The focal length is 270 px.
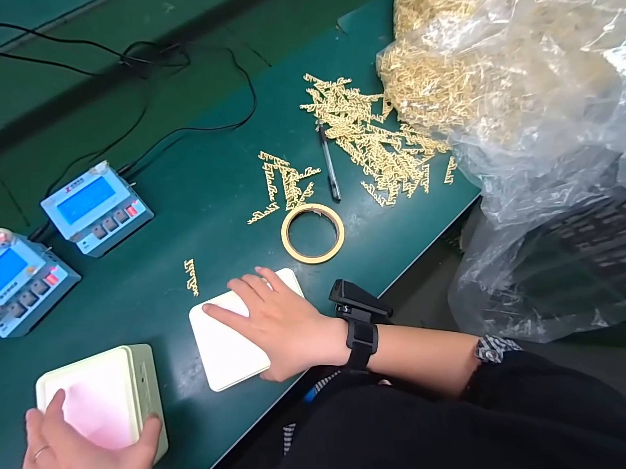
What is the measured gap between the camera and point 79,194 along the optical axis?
1.279 ft

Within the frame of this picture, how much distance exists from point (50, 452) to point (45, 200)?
1.009ft

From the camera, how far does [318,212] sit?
0.427m

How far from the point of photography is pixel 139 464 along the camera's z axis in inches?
10.53

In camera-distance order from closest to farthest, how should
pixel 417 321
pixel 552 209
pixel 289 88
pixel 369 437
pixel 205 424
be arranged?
pixel 369 437 < pixel 205 424 < pixel 552 209 < pixel 289 88 < pixel 417 321

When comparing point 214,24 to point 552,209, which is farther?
point 214,24

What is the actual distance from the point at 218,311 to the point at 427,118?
18.07 inches

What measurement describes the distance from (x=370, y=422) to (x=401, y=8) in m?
0.680

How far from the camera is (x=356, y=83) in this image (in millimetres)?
516

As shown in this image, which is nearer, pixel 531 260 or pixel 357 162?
pixel 357 162

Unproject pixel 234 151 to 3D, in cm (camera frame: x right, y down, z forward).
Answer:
(-13.5, -14.4, 46.5)

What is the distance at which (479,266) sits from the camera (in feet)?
1.819

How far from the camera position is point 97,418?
299 mm

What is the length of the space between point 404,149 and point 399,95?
0.320 feet

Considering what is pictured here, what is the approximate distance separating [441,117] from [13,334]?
71.1cm

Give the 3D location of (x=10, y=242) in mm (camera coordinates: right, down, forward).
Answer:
(-396, 10, 354)

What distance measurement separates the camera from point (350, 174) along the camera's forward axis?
17.95 inches

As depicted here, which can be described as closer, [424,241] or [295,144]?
[424,241]

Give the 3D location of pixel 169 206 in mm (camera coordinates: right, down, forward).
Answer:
(-227, -44, 430)

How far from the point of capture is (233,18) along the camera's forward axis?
0.583 m

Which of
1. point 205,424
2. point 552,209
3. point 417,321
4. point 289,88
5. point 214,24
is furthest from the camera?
point 417,321

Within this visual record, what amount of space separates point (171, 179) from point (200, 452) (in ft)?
1.277

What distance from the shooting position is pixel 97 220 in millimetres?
382
